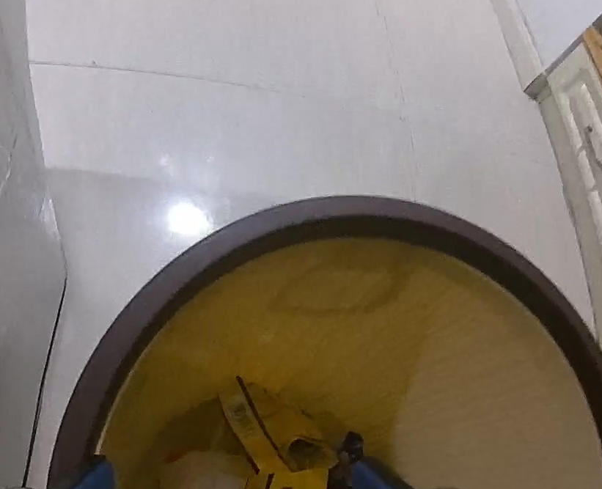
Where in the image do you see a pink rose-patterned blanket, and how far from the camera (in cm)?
not in view
